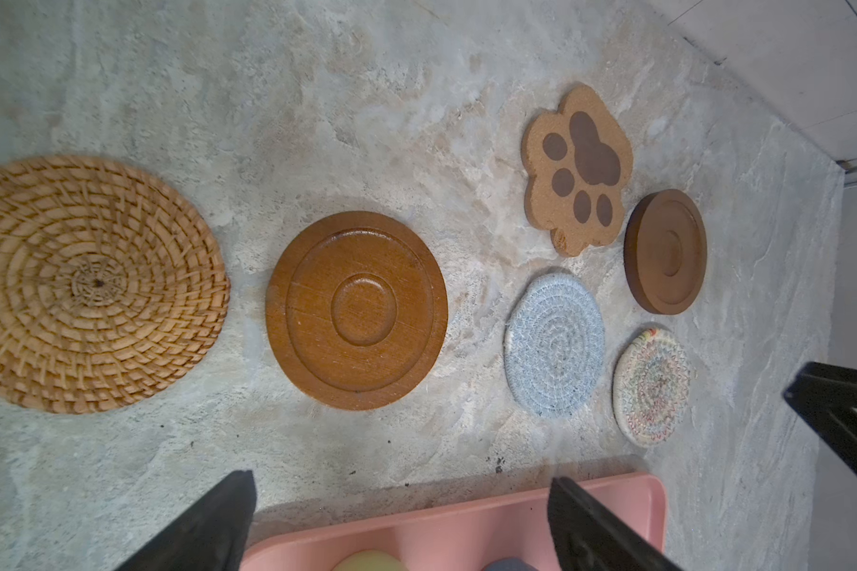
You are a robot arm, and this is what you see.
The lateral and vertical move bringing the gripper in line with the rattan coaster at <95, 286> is 13.8 centimeters to the left and 2.9 centimeters up.
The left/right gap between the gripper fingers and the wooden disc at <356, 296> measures 2.6 centimeters to the left.
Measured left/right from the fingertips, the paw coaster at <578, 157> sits 14.7 centimeters to the right.
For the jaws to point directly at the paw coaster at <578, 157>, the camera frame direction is up.
